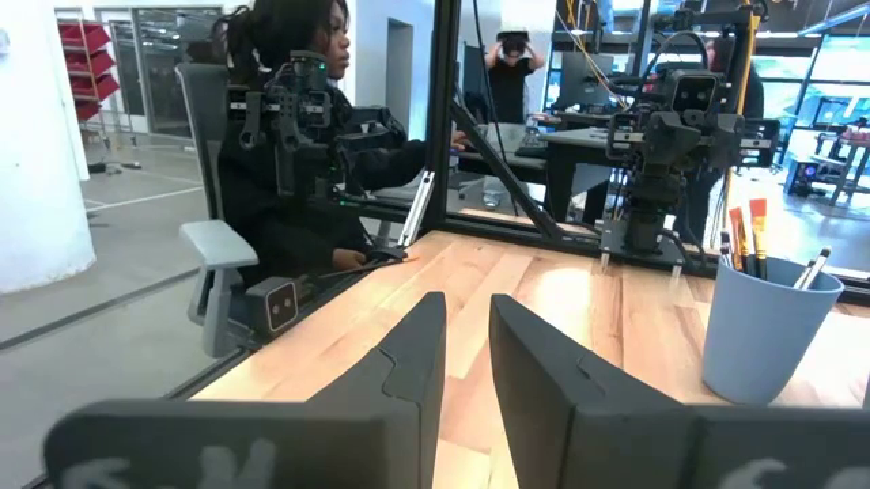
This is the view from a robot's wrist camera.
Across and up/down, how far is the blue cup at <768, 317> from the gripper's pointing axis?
Right 10.4 inches and down 4.8 inches
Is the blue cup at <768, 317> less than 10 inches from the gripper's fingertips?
Nope
